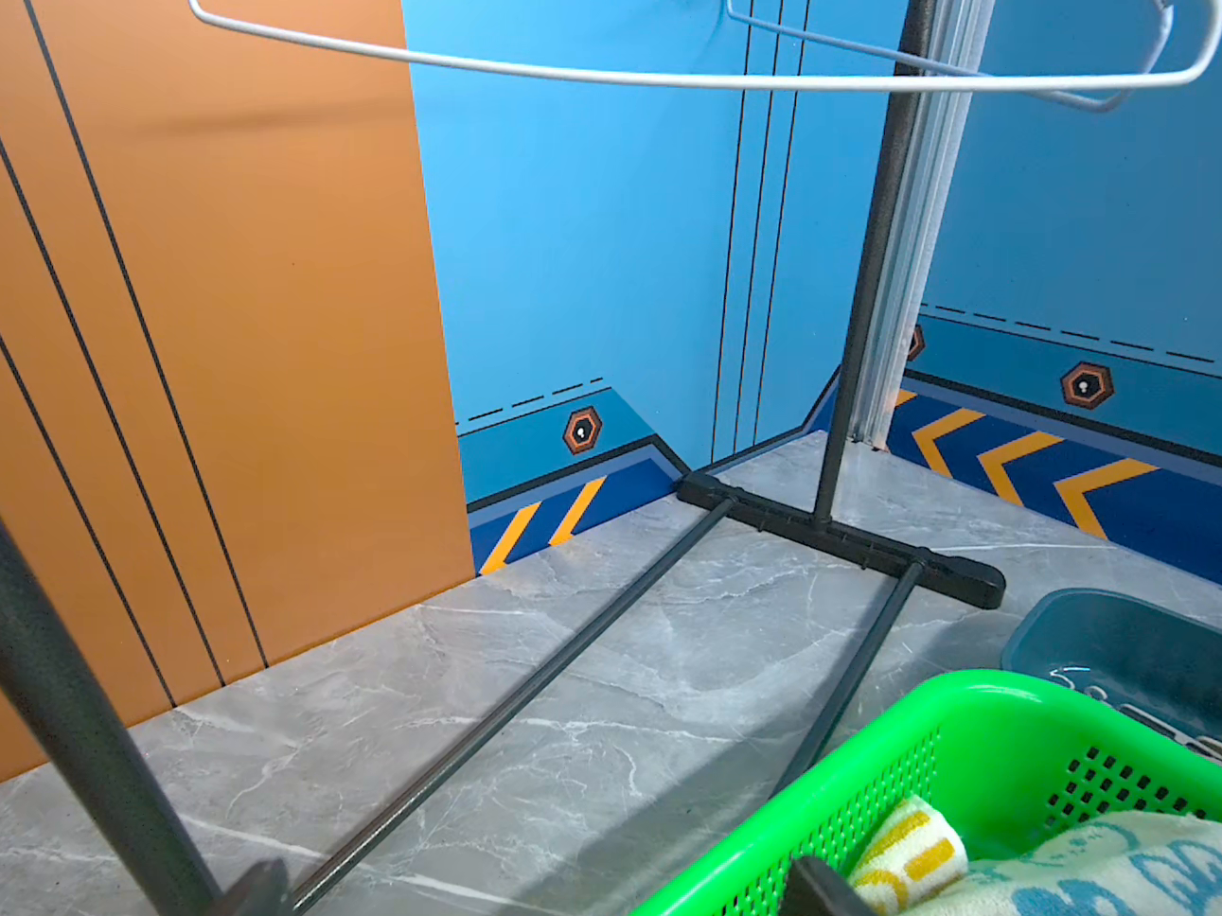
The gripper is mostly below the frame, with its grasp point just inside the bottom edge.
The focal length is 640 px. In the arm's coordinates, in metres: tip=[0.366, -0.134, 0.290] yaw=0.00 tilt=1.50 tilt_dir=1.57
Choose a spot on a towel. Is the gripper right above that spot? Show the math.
Towel: at (911, 864)
Where the gripper would land: below the picture
Error right in the picture ~ 0.171 m
Error up in the picture ~ 0.133 m
Picture right, in the arm's axes = (cos(yaw), sin(yaw)) = (cos(0.00), sin(0.00)) = (1.000, 0.000)
Picture up, in the arm's axes = (-sin(yaw), cos(yaw)) = (0.000, 1.000)
Move = error right * picture right + error up * picture up = 0.171 * (1.000, 0.000) + 0.133 * (0.000, 1.000) = (0.171, 0.133) m
Goal = tip + move = (0.366, -0.134) + (0.171, 0.133) = (0.537, -0.001) m
Length of the move = sqrt(0.171**2 + 0.133**2) = 0.217 m
Lined up (within 0.02 m)? 0.217 >= 0.02, so no
